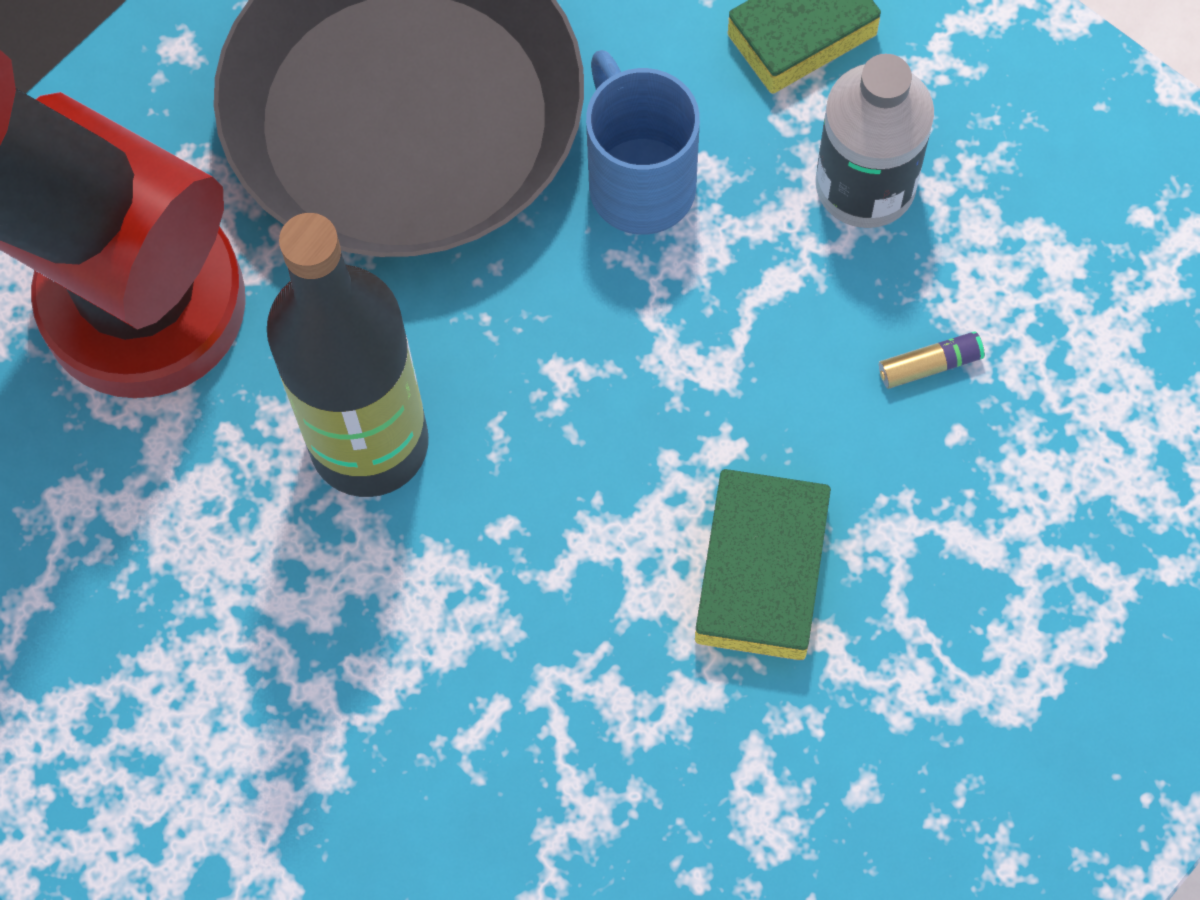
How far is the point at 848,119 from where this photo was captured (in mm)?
1490

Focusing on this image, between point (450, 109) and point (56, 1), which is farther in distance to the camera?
point (56, 1)

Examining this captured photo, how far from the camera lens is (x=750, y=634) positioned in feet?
4.806

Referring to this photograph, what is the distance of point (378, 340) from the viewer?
4.421 ft

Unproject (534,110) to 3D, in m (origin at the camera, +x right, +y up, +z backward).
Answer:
(-0.043, 0.225, -1.616)

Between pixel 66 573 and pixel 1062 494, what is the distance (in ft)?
2.040

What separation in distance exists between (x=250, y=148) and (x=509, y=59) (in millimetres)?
183

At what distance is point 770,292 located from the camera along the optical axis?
157.3cm

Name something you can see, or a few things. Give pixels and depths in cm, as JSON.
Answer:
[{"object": "mug", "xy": [641, 135], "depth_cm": 160.3}, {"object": "bottle", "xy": [873, 142], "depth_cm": 148.9}]

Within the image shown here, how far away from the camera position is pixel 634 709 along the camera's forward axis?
4.859 ft

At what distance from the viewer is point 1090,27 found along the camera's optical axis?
5.367ft

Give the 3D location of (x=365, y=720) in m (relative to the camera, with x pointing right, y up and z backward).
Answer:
(-0.142, -0.164, -1.481)

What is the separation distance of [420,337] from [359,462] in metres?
0.129

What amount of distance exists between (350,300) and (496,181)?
304 millimetres

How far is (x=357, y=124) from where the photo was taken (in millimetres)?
1615

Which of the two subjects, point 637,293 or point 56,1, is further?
point 56,1

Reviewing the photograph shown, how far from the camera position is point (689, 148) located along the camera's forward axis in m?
1.505

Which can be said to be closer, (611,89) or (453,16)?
(611,89)
